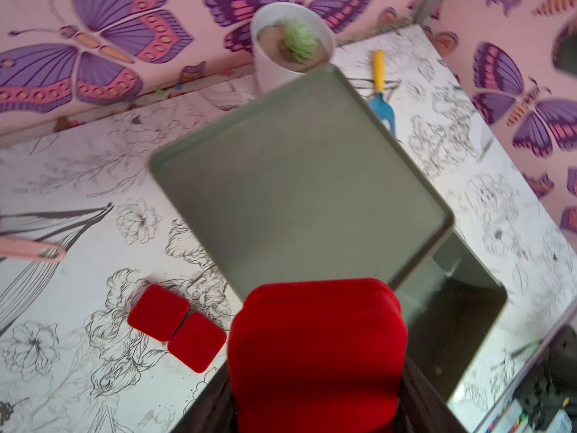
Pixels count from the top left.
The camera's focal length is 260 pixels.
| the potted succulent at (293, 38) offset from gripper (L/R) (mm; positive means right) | -41 |
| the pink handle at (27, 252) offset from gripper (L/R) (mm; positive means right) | -371 |
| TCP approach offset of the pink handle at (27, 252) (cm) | 21.1 |
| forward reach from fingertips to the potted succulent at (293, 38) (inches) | 15.7 |
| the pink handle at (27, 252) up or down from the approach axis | down |
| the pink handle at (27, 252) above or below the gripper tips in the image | above |
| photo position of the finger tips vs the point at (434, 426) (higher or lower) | higher |
